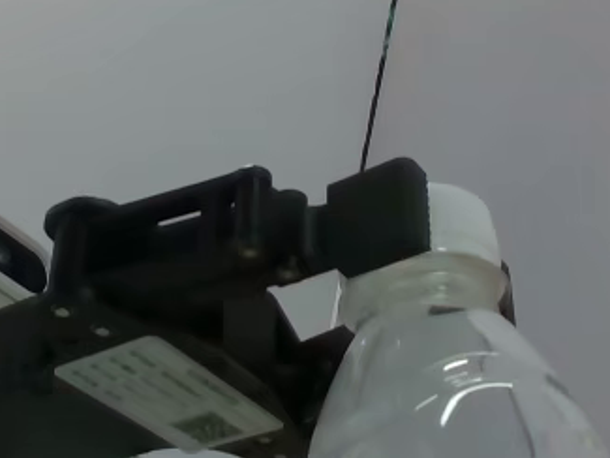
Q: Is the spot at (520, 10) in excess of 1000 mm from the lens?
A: no
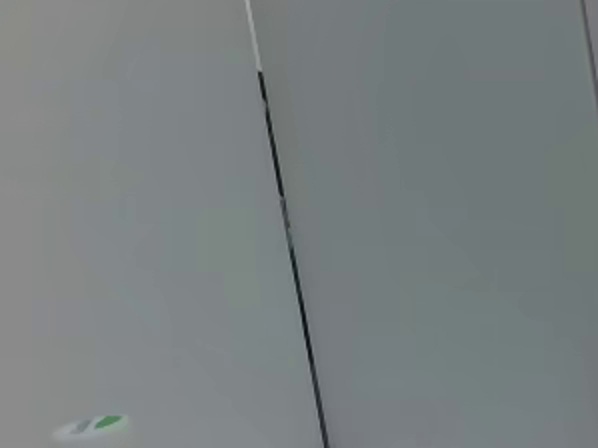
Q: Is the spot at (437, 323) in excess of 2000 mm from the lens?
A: no
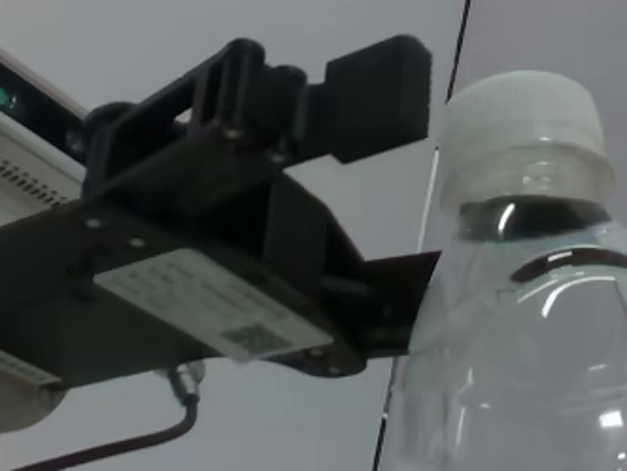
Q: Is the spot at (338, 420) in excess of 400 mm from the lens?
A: yes
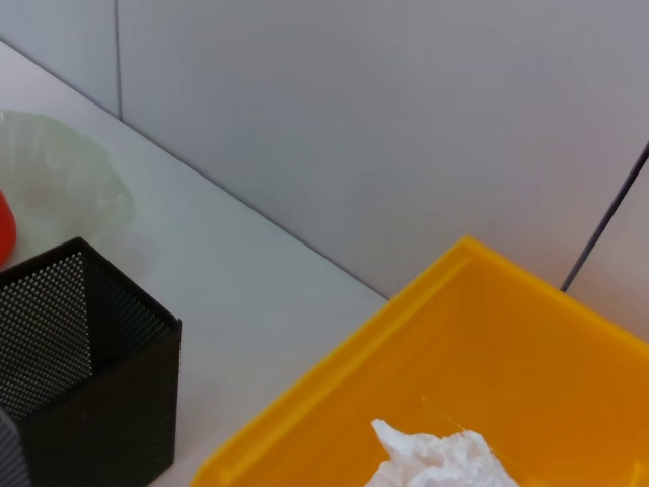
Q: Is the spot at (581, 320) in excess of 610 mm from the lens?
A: no
